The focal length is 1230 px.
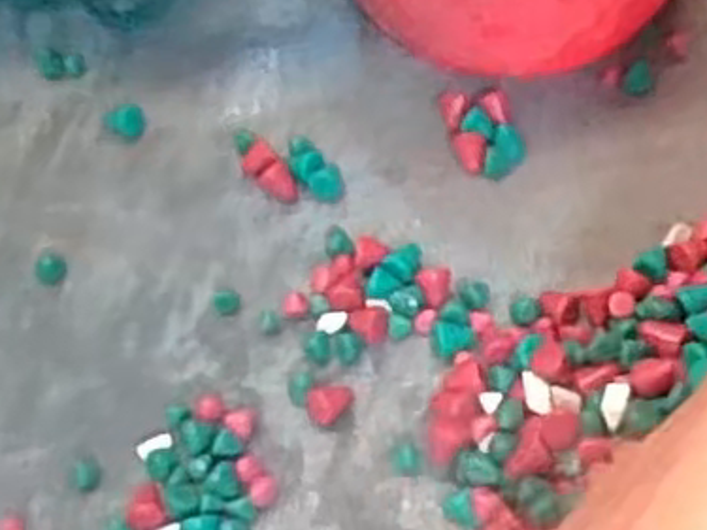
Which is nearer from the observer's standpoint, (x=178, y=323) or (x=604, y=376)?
(x=604, y=376)

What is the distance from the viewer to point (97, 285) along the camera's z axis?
0.507 meters

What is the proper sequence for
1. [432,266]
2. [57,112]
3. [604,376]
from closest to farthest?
[604,376], [432,266], [57,112]

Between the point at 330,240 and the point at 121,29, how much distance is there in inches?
5.87

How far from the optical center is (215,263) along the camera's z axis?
1.670 feet

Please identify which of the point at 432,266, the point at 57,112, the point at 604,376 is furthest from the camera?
the point at 57,112

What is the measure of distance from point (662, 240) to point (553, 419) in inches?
4.18

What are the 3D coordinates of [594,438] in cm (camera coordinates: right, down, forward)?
(8.4, 6.0, 42.5)

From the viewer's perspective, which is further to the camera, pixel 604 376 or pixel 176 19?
pixel 176 19

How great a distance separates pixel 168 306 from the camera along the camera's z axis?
0.502 meters

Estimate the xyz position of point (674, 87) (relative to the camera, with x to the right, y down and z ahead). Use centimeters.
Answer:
(13.9, -7.7, 52.3)

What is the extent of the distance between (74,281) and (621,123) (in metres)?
0.234

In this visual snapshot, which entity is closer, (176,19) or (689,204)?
(689,204)

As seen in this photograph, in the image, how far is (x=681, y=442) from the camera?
34.0 centimetres

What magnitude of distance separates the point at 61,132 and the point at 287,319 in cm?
14.2

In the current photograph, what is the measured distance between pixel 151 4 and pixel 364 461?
246 millimetres

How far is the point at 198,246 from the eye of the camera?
0.512 m

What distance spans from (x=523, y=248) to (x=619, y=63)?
103 mm

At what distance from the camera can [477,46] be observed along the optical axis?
19.92 inches

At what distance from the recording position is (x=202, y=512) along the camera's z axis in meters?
0.444

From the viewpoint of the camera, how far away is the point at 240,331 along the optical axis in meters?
0.490

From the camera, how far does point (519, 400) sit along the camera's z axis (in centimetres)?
44.6

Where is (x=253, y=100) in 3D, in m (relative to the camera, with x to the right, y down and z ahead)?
(-0.044, -0.073, 0.554)
